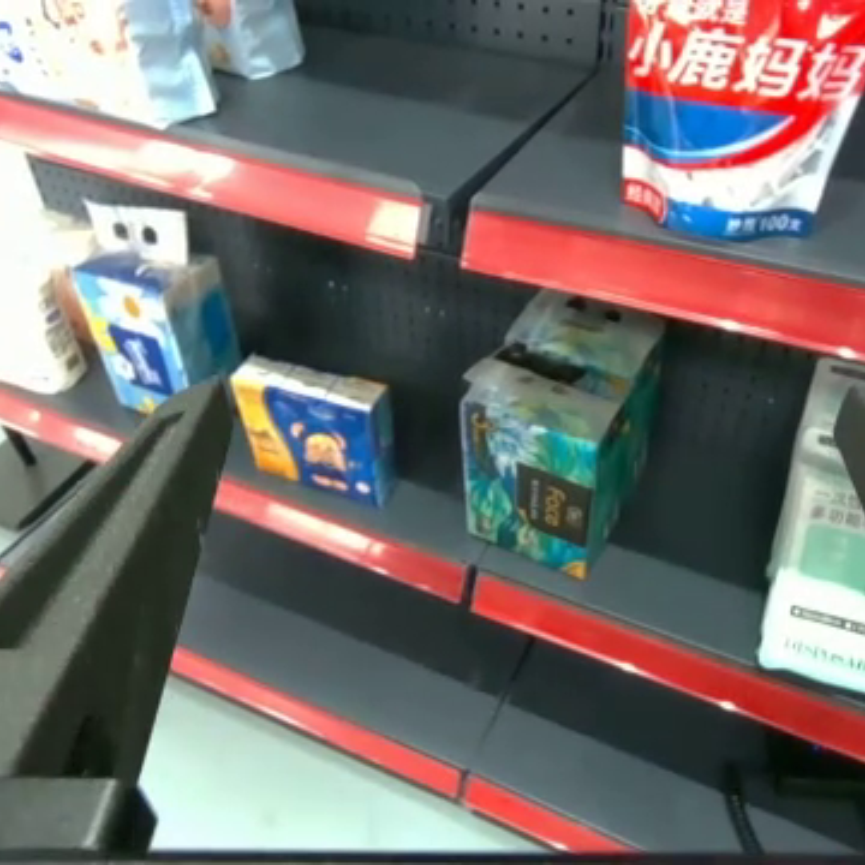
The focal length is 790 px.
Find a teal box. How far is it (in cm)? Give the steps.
Location: (157, 311)
Edges: (97, 343), (224, 298)
Size in pixels = √((224 - 97)² + (343 - 298)²) = 135 px
True size ≈ 15.1 cm
Distance from the camera = focal length · true size / size in pixels = 790 · 15.1 / 135 = 88.4 cm
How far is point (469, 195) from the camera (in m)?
0.54
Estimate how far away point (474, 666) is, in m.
1.08
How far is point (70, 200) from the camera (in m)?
1.10
